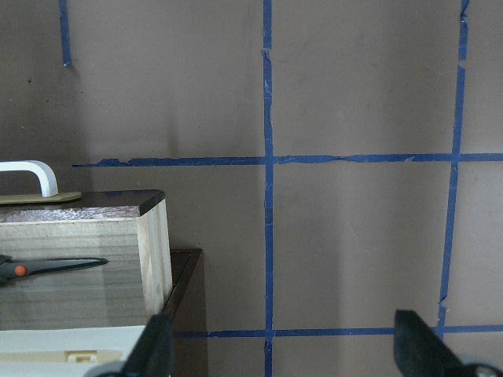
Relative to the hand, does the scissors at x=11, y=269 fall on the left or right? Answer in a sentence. Relative to the gripper, the scissors at x=11, y=269 is on the left.
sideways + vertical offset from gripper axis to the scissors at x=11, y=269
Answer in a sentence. It's 8.9 in to the left and 1.2 in down in the gripper's frame.
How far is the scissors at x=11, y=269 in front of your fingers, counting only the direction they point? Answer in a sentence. The fingertips would come level with the scissors at x=11, y=269 after a forward move of 6.2 in.
